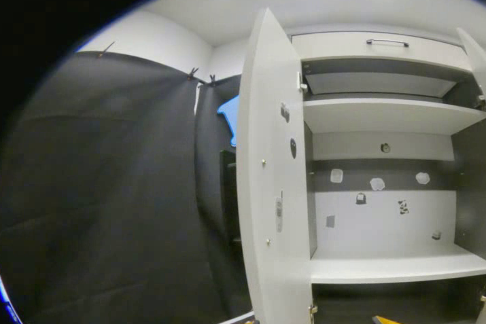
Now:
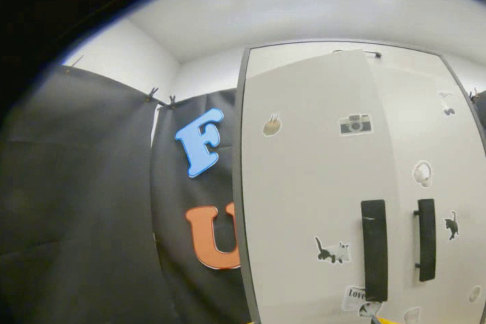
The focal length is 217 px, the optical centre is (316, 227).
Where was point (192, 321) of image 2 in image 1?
[226, 284]
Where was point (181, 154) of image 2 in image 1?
[223, 126]
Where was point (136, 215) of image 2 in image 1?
[180, 182]
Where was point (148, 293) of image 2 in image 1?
[186, 254]
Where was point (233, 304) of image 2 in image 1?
hidden
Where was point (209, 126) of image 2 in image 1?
hidden
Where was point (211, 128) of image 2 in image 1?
hidden
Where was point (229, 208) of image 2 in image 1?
hidden
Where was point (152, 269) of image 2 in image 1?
[192, 232]
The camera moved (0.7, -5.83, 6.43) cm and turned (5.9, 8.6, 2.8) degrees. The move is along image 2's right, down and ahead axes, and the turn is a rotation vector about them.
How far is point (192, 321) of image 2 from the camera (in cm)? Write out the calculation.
In image 1: (226, 284)
Lens distortion: too large to triangulate
Estimated depth ≈ 85.2 cm
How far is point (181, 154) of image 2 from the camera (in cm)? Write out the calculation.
In image 1: (223, 126)
Lens distortion: too large to triangulate
Estimated depth ≈ 79.7 cm
